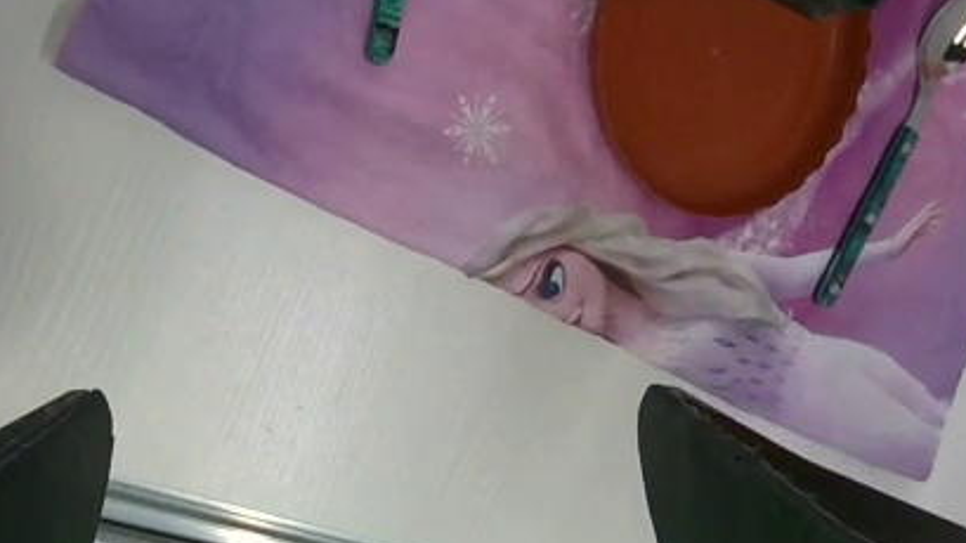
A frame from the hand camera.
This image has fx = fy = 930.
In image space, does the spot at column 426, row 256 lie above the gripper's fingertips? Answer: Yes
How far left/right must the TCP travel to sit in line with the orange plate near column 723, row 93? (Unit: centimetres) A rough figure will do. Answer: 18 cm to the right
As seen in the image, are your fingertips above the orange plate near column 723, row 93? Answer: No
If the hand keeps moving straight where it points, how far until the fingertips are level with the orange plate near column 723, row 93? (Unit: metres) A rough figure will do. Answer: Around 0.31 m
